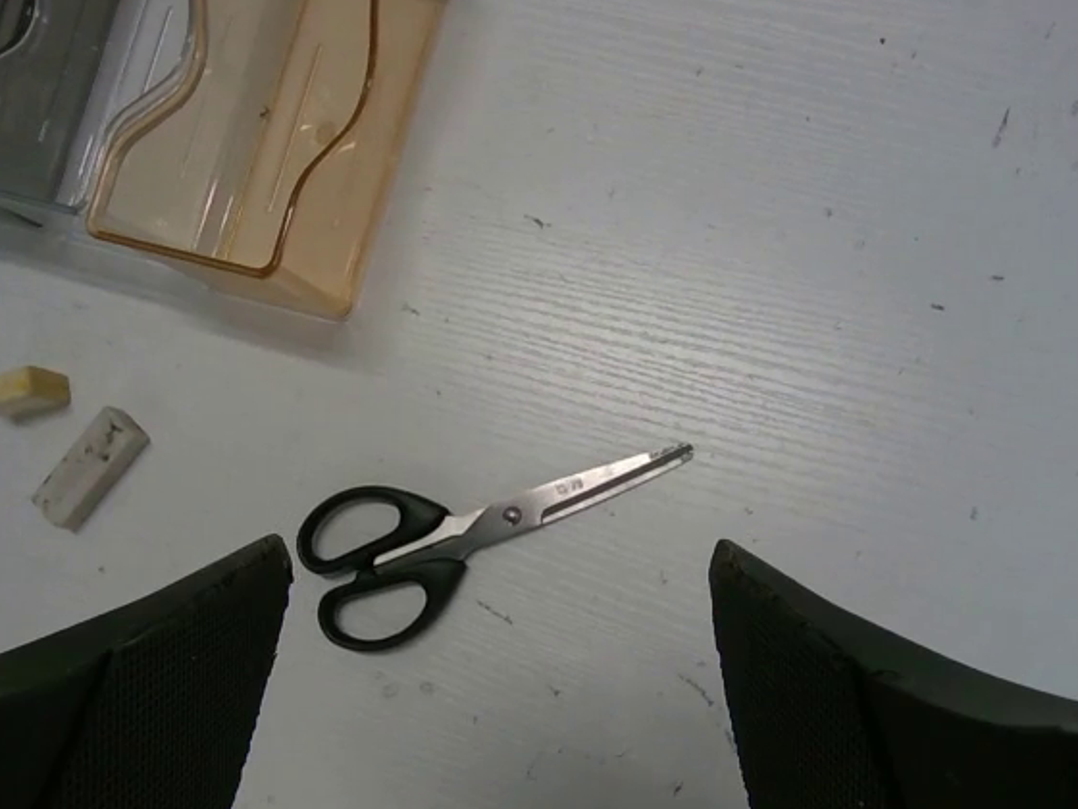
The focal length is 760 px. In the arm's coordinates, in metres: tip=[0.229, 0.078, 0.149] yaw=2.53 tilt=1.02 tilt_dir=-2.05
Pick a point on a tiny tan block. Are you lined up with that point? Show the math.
Tiny tan block: pixel (25, 391)
Spot straight below the gripper: (591, 559)
Offset right in the picture: about -0.240 m
Offset up in the picture: about 0.069 m
Picture right, in the arm's axes = (cos(yaw), sin(yaw)) = (cos(2.53), sin(2.53)) = (-0.819, 0.574)
Picture up, in the arm's axes = (-sin(yaw), cos(yaw)) = (-0.574, -0.819)
Move = offset right * picture right + offset up * picture up = -0.240 * (-0.819, 0.574) + 0.069 * (-0.574, -0.819) = (0.157, -0.194) m
Goal = tip + move = (0.229, 0.078) + (0.157, -0.194) = (0.386, -0.116) m
Distance to move = sqrt(0.157^2 + (-0.194)^2) = 0.250 m
Lined up (within 0.02 m)? 0.250 >= 0.02, so no
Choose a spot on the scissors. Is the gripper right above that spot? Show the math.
Scissors: pixel (424, 551)
Spot straight below the gripper: (591, 559)
Offset right in the picture: about -0.065 m
Offset up in the picture: about 0.002 m
Picture right, in the arm's axes = (cos(yaw), sin(yaw)) = (cos(2.53), sin(2.53)) = (-0.819, 0.574)
Picture up, in the arm's axes = (-sin(yaw), cos(yaw)) = (-0.574, -0.819)
Move = offset right * picture right + offset up * picture up = -0.065 * (-0.819, 0.574) + 0.002 * (-0.574, -0.819) = (0.052, -0.039) m
Goal = tip + move = (0.229, 0.078) + (0.052, -0.039) = (0.281, 0.039) m
Distance to move = sqrt(0.052^2 + (-0.039)^2) = 0.065 m
Lined up (within 0.02 m)? 0.065 >= 0.02, so no
